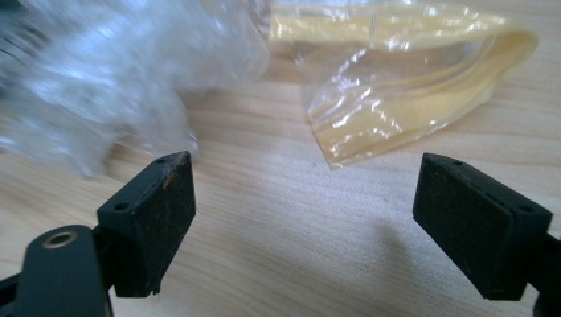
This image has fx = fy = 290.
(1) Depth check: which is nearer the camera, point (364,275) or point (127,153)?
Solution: point (364,275)
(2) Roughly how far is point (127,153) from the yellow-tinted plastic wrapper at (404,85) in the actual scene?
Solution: 5.7 in
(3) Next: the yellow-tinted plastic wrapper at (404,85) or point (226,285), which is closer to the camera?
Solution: point (226,285)
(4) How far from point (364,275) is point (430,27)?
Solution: 4.7 in
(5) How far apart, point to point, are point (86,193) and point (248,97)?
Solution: 3.6 in
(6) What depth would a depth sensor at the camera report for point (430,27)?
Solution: 5.4 in
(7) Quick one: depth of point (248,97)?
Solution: 6.0 in
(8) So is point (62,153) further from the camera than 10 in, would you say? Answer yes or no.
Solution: no
